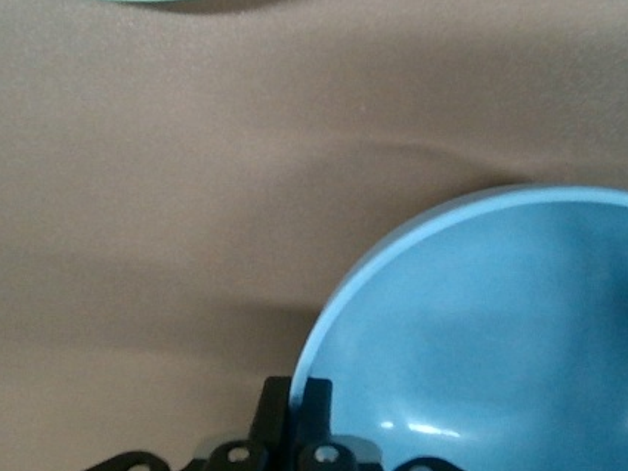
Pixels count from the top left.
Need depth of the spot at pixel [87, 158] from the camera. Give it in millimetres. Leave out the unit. 189
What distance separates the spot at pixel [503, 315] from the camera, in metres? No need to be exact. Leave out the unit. 0.18
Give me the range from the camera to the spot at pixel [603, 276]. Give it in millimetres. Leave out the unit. 170
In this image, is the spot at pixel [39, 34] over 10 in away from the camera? no
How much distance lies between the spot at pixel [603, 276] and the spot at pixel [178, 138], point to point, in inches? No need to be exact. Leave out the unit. 5
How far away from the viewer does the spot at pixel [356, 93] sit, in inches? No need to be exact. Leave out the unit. 7
